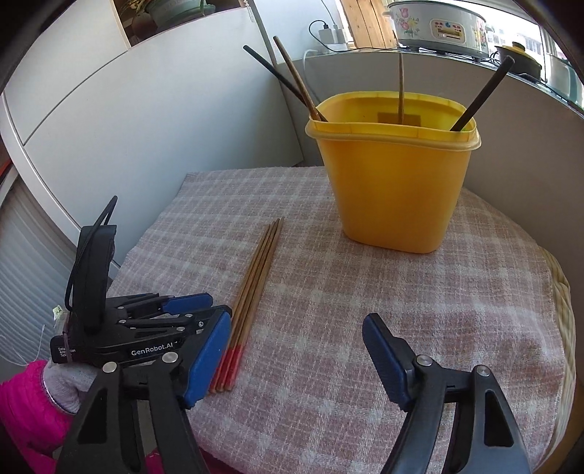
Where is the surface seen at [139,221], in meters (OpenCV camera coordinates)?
(-0.376, -0.077, 0.449)

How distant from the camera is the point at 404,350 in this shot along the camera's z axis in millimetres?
75

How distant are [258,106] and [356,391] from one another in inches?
23.84

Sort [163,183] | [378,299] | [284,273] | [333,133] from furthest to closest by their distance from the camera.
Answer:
[163,183] > [284,273] > [378,299] > [333,133]

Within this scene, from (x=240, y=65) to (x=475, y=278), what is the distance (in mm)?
606

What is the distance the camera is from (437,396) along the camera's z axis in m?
0.049

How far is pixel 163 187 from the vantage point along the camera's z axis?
0.449 m

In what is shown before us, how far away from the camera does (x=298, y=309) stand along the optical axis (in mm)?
213

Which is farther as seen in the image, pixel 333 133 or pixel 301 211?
pixel 301 211

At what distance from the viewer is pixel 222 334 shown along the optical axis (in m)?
0.096

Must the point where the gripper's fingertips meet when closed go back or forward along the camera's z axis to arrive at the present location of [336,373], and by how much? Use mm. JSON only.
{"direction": "forward", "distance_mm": 36}

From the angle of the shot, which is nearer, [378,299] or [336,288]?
[378,299]

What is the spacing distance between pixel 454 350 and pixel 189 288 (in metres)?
0.302

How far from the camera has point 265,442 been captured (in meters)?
0.138

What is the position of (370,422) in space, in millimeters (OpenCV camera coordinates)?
(59, 131, 130)

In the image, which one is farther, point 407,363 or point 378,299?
point 378,299

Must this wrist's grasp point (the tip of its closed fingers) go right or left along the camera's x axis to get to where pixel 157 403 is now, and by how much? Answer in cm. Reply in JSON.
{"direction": "left", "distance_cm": 4.2}

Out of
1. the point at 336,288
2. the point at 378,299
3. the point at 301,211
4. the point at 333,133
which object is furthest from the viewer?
the point at 301,211

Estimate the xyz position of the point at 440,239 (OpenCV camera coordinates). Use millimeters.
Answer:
(147, -14, 191)

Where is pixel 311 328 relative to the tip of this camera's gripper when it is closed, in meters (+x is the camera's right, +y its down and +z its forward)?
(0.015, 0.032, 0.068)

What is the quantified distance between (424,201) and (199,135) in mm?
491

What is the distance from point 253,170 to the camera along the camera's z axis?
40.9 centimetres

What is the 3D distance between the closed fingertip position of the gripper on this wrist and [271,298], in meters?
0.104

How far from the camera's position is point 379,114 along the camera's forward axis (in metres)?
0.198

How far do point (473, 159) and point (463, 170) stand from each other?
20.6 centimetres

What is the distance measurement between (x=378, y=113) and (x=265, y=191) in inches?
8.42

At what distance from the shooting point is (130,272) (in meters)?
0.329
